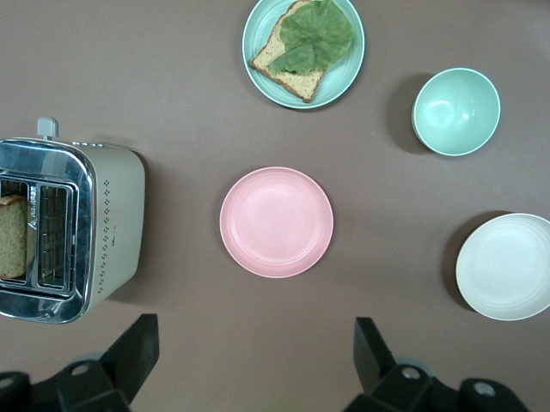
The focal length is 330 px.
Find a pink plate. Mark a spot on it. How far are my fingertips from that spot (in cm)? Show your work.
Where the fingertips would meet: pixel (256, 335), depth ~ 16.4 cm
Pink plate: pixel (276, 216), depth ~ 60.5 cm
Ahead = object depth - fingertip depth = 60.5 - 16.4 = 44.1 cm
Right of the fingertips ~ 0.8 cm
Down from the fingertips ~ -4.9 cm
Distance = sqrt(ahead**2 + right**2 + down**2) = sqrt(44.1**2 + 0.8**2 + (-4.9)**2) = 44.4 cm
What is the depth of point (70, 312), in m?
0.456
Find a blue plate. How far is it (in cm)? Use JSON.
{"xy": [340, 75], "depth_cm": 55.8}
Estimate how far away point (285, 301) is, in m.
0.628
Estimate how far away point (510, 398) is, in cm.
9.3
